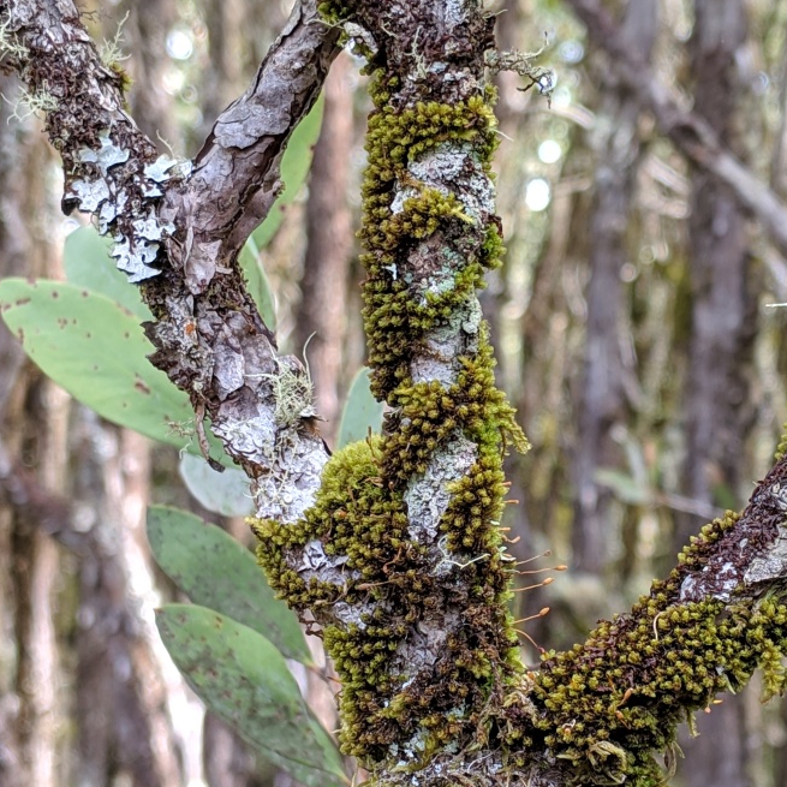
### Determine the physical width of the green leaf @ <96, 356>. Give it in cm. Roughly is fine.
To grasp the green leaf @ <96, 356>, the gripper must open about 2 centimetres.

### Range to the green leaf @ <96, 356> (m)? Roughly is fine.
From where the picture was taken, the green leaf @ <96, 356> is about 0.27 metres away.

